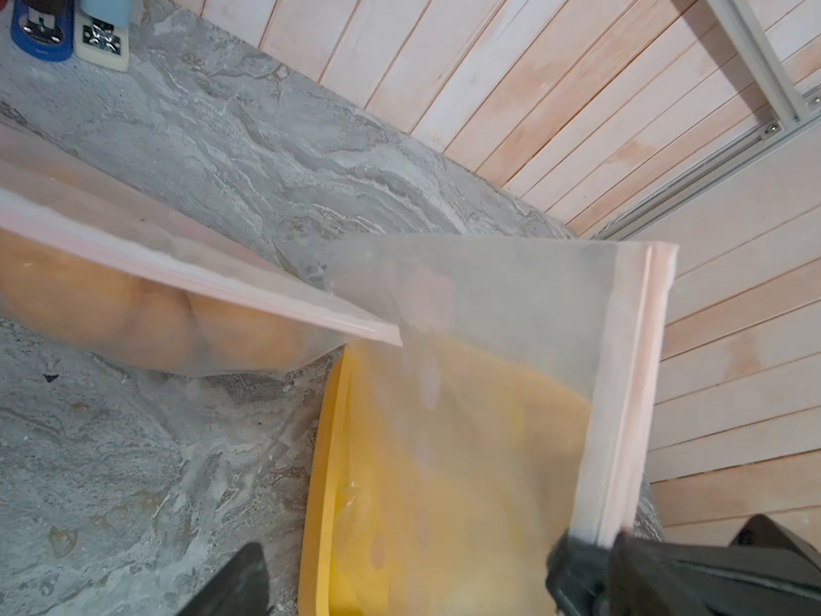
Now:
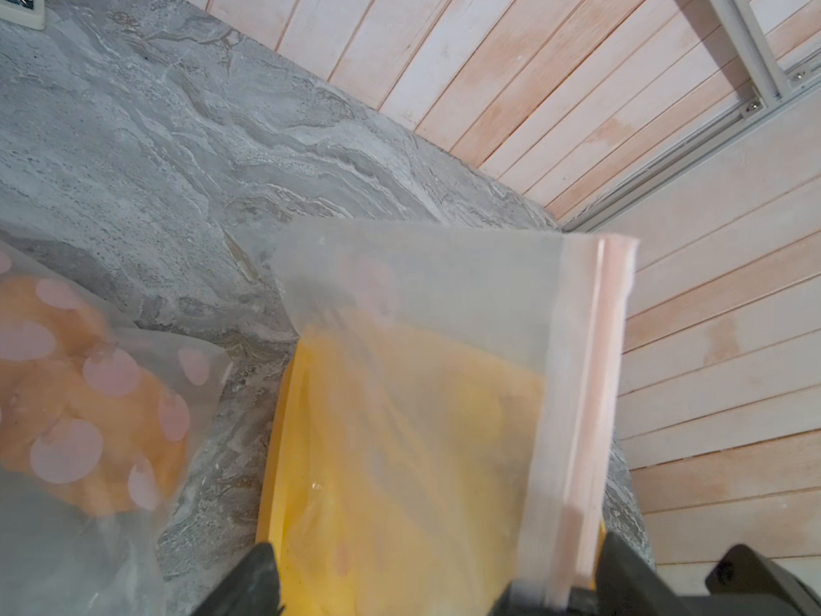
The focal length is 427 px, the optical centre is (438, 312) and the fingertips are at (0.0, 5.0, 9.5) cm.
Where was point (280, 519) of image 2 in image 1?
[331, 504]
